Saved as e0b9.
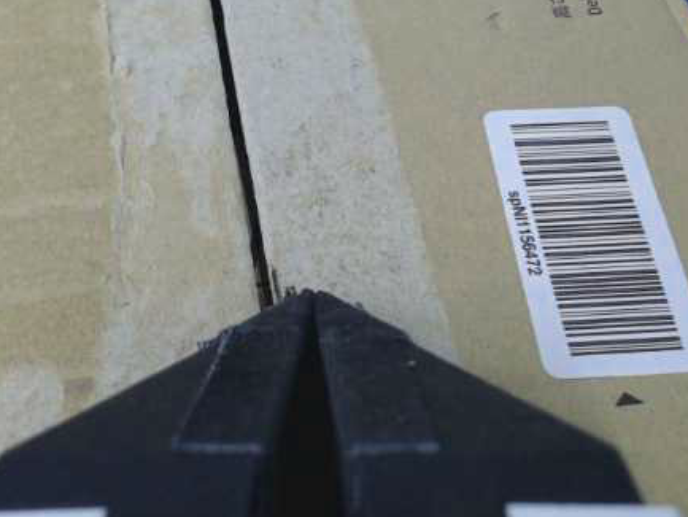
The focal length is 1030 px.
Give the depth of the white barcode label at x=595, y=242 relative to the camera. 17.1 cm
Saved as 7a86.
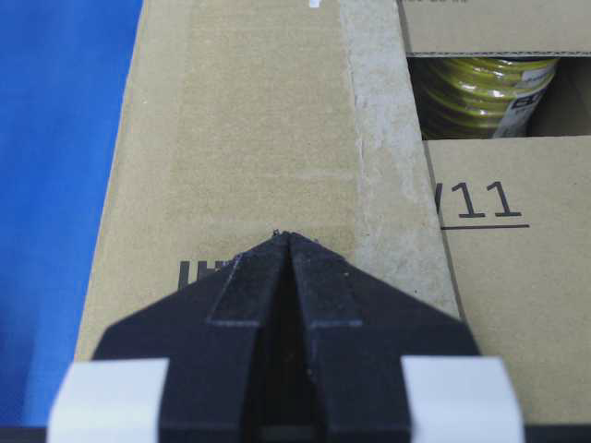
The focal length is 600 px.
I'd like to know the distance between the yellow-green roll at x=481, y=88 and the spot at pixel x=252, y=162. 16.9 cm
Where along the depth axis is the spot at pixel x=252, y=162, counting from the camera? 18.2 cm
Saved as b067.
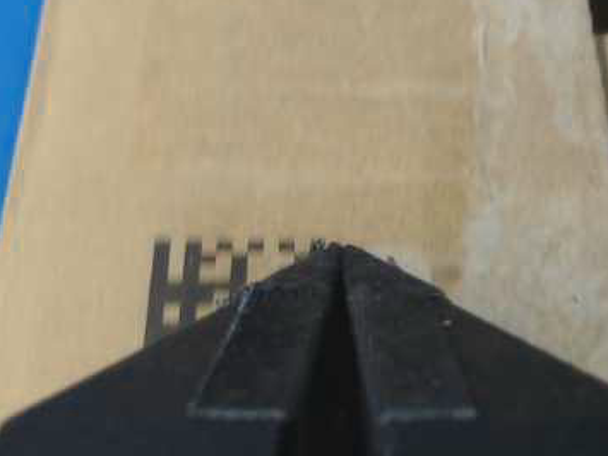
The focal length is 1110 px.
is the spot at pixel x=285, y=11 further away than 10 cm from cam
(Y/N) Y
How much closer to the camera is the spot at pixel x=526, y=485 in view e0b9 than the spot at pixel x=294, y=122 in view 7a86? 11.0 cm
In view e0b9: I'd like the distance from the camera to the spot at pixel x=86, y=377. 16.9 cm
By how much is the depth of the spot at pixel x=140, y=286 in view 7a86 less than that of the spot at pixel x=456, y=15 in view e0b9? 2.9 cm
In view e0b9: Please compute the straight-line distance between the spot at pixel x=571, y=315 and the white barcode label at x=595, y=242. 1.4 cm
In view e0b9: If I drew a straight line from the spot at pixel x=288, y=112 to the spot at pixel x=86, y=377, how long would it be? 5.9 cm
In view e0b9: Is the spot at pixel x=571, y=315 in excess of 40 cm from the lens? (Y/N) N
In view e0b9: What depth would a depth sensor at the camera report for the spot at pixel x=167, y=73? 19.0 cm
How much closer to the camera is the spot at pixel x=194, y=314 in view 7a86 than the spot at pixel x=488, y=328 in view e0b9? 8.4 cm
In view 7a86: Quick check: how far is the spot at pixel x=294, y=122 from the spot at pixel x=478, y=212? 6.4 cm
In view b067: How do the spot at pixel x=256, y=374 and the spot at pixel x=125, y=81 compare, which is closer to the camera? the spot at pixel x=256, y=374
